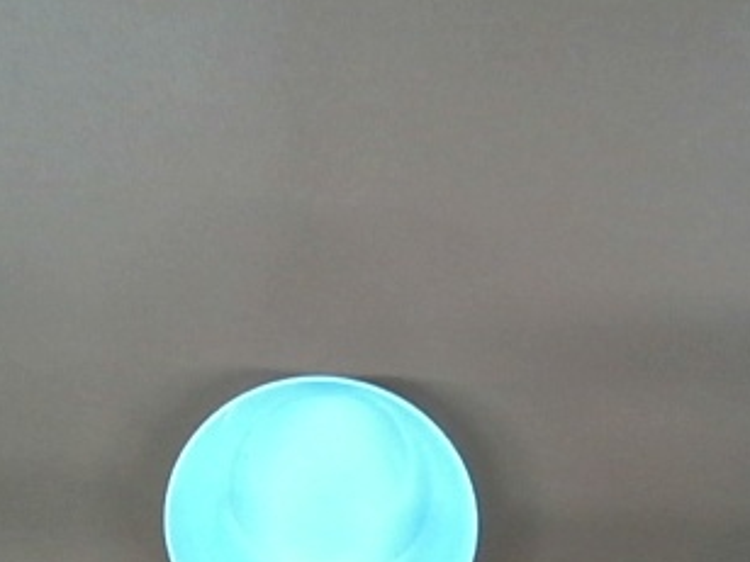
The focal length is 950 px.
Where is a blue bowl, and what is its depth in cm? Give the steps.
Position in the image: (322, 521)
Edges: (164, 523), (478, 523)
Apparent size = 478 − 164 = 314 px
Physical size ≈ 12.2 cm
Depth = focal length × physical size ÷ apparent size = 950 × 12.2 ÷ 314 = 36.9 cm
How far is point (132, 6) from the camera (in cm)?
35.1
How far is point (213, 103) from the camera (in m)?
0.36
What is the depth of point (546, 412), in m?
0.39
